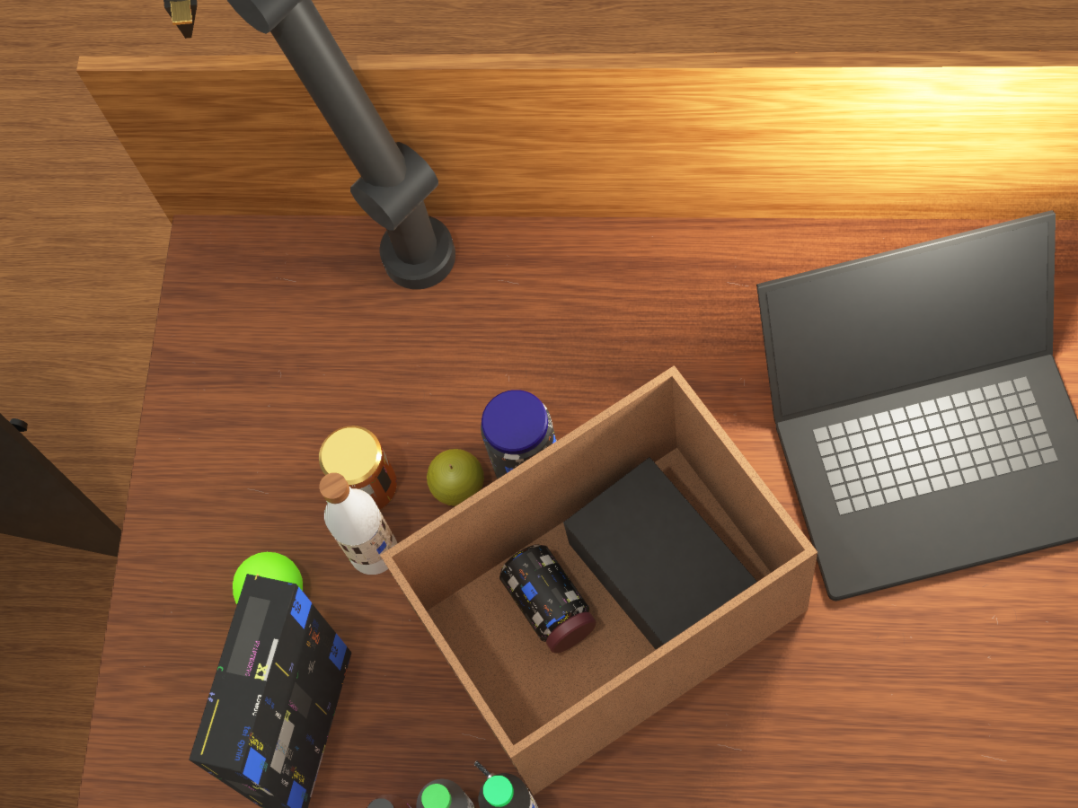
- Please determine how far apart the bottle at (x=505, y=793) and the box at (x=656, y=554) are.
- 0.33 m
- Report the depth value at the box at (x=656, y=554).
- 1.91 m
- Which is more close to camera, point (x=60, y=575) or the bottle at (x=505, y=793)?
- the bottle at (x=505, y=793)
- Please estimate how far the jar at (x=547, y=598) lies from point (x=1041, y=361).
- 0.66 m
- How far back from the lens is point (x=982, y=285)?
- 1.94 m
